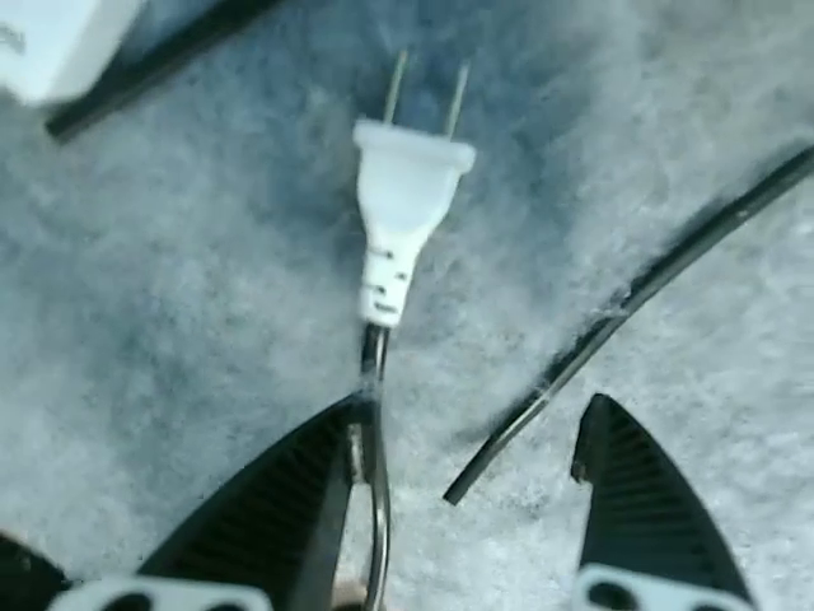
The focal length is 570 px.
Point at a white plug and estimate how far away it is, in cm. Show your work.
Position in the image: (411, 171)
Endpoints: (358, 191), (456, 188)
Apparent span = √((456 - 358)² + (191 - 188)²) = 98 px
Physical span ≈ 2.1 cm
Distance = focal length × physical span / apparent span = 570 × 2.1 / 98 = 12.2 cm
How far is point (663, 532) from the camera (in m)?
0.087
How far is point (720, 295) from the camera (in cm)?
14.2
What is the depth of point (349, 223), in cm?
13.3
